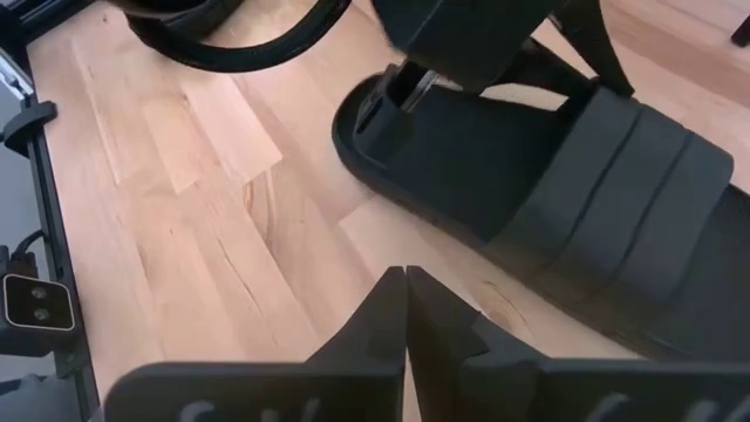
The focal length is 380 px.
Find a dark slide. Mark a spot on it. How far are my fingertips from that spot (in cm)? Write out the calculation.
Where the fingertips would meet: pixel (411, 279), depth ≈ 10.9 cm
Dark slide: pixel (581, 191), depth ≈ 17.6 cm
Ahead = object depth − fingertip depth = 17.6 − 10.9 = 6.7 cm
Right of the fingertips ≈ 8.6 cm
Down from the fingertips ≈ -2.9 cm
Distance = √(ahead² + right² + down²) = √(6.7² + 8.6² + (-2.9)²) = 11.3 cm
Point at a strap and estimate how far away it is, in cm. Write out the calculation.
Pixel: (524, 247)
Opposite edges: (509, 269), (628, 100)
Apparent size = √((628 − 509)² + (269 − 100)²) = 207 px
Actual size ≈ 10.0 cm
Depth = focal length × actual size ÷ apparent size = 380 × 10.0 ÷ 207 = 18.4 cm
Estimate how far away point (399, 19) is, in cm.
10.9
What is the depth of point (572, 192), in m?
0.176
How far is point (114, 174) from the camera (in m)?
0.352
